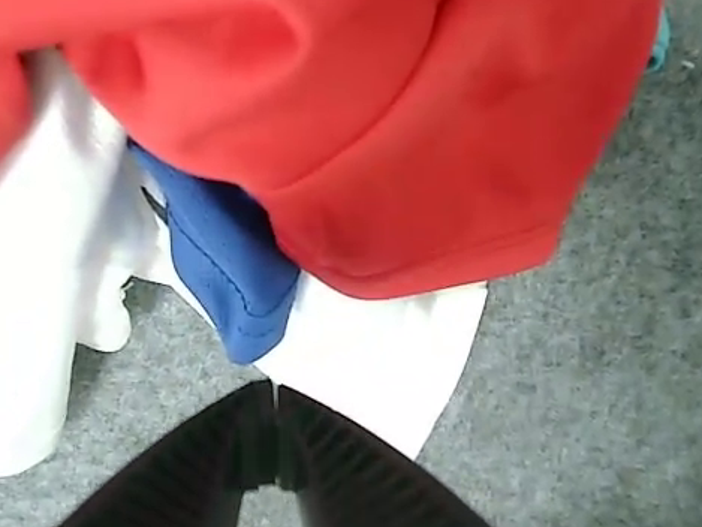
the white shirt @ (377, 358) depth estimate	20 cm
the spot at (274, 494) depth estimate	23 cm
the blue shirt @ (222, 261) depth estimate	14 cm
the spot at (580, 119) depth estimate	17 cm
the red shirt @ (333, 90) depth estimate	10 cm
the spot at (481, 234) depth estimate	17 cm
